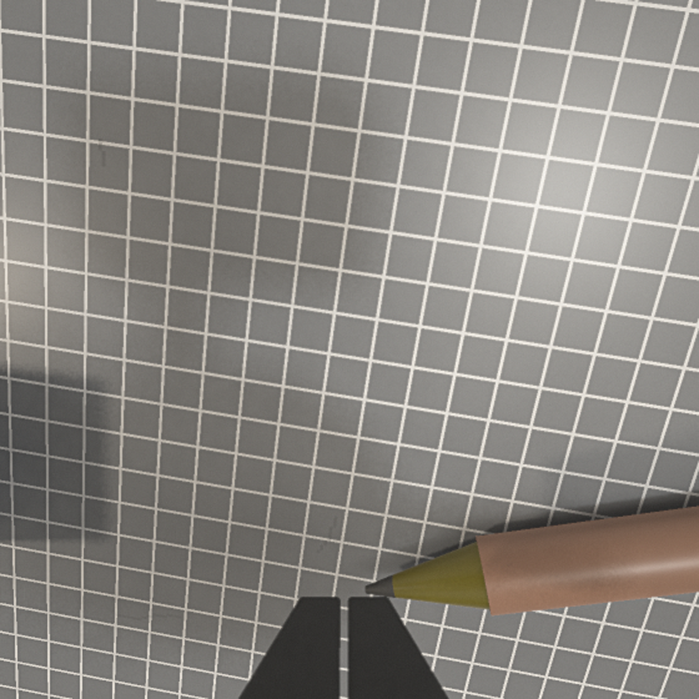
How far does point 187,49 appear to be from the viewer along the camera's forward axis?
0.104m

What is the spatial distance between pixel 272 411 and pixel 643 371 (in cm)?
7.6

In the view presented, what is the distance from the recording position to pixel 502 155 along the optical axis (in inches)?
4.09

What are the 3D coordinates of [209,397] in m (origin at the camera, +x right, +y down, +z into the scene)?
(-0.030, 0.010, 0.122)

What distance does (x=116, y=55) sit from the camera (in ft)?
0.346

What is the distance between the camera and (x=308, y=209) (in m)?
0.110

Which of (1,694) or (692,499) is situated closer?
(692,499)

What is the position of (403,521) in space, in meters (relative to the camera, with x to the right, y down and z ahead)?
(0.012, 0.038, 0.126)

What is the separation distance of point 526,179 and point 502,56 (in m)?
0.021

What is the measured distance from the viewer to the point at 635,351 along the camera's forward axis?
0.111 meters

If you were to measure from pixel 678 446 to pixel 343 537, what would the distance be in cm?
7.3

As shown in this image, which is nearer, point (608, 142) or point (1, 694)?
point (608, 142)

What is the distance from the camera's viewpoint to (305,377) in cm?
11.9

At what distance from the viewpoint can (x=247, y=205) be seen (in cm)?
11.1

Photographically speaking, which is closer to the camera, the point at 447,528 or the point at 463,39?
the point at 463,39

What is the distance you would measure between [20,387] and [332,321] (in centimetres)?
7.2

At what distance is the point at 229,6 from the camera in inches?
4.00
